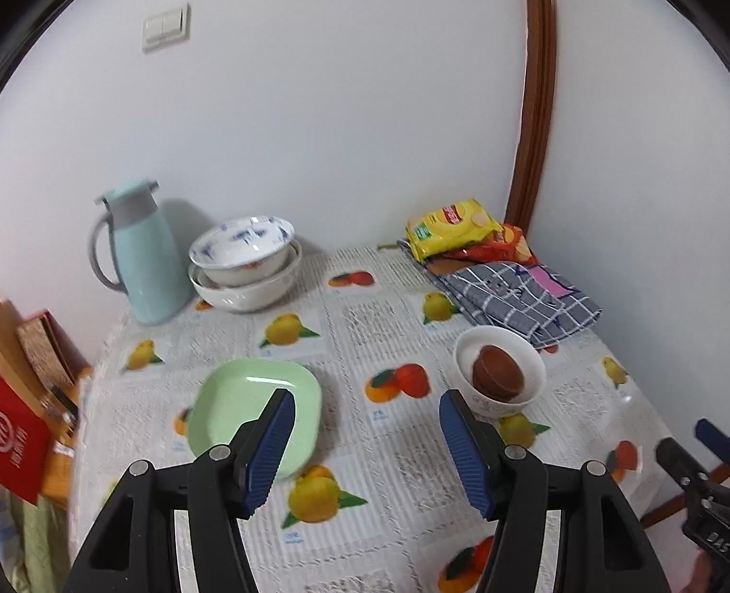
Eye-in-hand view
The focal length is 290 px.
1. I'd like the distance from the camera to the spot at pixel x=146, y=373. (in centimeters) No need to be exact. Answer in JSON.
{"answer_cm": 33}
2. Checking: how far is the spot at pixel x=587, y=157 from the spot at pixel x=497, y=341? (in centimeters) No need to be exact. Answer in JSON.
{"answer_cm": 51}
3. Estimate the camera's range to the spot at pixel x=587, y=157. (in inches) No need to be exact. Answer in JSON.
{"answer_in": 18}
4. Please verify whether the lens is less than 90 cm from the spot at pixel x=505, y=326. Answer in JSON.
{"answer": true}
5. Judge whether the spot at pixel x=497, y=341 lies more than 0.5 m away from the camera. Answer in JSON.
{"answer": false}
